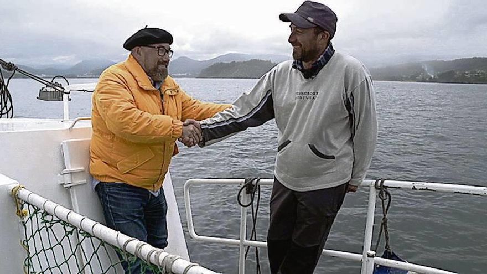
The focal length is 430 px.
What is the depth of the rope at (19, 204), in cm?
163.4
